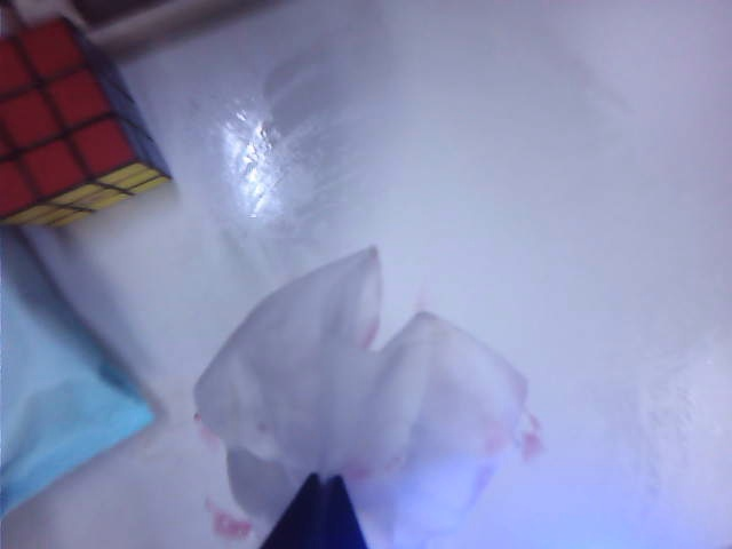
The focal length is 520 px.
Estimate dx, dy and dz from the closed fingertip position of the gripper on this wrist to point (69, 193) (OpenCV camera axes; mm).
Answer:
(-107, -69, 104)

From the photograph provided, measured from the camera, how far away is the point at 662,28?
0.927 feet

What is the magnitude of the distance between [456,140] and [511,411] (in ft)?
0.497

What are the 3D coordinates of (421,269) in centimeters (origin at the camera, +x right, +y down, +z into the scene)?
(2.4, -0.3, 27.7)

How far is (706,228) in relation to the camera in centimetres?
29.9

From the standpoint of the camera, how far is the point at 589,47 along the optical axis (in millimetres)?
278

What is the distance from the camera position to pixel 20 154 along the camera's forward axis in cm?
19.1

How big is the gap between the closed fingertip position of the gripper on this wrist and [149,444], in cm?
20.4

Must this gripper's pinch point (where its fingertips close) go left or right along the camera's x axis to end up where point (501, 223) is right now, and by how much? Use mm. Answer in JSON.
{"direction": "right", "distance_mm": 77}

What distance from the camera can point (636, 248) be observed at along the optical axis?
0.293m

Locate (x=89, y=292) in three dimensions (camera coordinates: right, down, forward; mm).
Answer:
(-138, 8, 253)

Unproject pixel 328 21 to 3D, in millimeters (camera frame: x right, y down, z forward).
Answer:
(-23, -125, 256)

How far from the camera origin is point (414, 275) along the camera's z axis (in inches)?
10.89

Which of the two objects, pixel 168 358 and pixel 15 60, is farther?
pixel 168 358

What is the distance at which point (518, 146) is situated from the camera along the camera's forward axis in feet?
0.912

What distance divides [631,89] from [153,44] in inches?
9.71

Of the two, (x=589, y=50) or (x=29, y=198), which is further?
(x=589, y=50)

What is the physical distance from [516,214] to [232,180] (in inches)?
5.89

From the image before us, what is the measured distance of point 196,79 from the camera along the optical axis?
0.250 m

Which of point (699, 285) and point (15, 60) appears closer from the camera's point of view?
point (15, 60)

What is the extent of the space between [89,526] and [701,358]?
347mm

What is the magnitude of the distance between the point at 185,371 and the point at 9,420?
75 mm

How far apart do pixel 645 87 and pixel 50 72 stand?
11.16 inches

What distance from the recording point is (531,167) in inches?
11.04

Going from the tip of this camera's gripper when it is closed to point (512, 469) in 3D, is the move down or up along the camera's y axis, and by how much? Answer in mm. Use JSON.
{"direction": "down", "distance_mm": 71}
